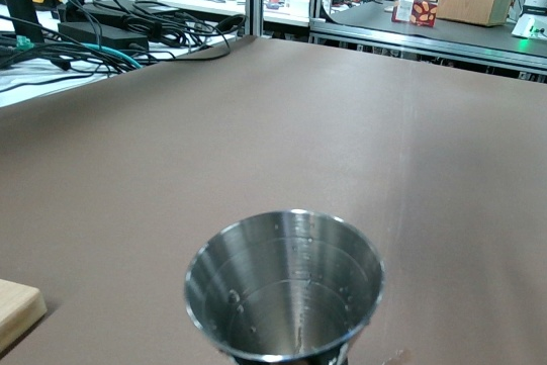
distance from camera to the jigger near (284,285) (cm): 13.0
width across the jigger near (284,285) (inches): 1.9
